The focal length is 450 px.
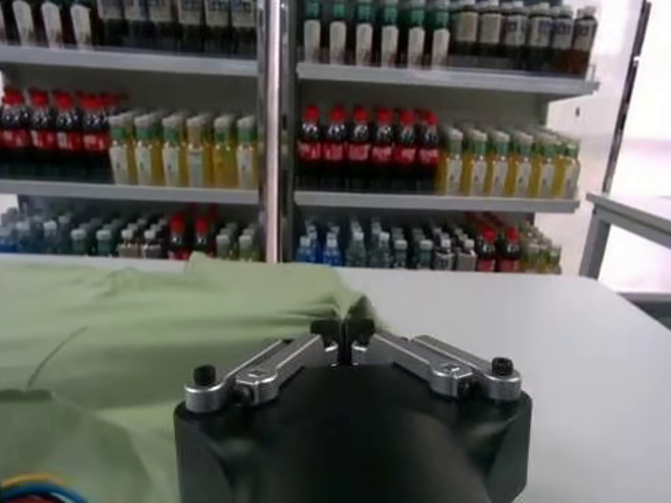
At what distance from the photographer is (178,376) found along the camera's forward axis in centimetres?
32.6

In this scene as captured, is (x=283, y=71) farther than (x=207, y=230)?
No

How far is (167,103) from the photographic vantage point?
5.154ft

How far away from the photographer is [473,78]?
1.262 meters

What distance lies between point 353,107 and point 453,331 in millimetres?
1250

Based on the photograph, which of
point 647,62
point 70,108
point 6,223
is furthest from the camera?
point 647,62

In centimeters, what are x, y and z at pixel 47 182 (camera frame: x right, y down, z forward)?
(-81.2, -19.4, 130.8)

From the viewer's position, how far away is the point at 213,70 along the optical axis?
4.138ft

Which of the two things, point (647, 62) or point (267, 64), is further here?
point (647, 62)

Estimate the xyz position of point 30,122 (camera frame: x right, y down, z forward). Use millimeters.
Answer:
(-849, -360, 1297)

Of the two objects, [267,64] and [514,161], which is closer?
[267,64]

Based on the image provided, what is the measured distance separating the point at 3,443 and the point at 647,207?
123.7 centimetres

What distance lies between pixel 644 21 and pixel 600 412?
125.0 centimetres

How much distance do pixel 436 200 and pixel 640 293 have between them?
1.496 m

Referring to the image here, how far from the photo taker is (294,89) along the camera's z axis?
1.239 meters

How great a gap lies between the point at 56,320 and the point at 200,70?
104.7cm

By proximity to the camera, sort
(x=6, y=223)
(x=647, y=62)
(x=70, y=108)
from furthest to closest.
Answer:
(x=647, y=62) → (x=6, y=223) → (x=70, y=108)

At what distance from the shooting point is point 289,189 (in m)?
1.301

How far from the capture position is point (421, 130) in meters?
1.328

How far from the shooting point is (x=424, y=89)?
5.093ft

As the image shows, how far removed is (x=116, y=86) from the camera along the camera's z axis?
1.544m

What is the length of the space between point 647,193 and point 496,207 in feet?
3.710

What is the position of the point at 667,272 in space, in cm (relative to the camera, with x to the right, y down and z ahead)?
(161.4, 10.3, 211.5)
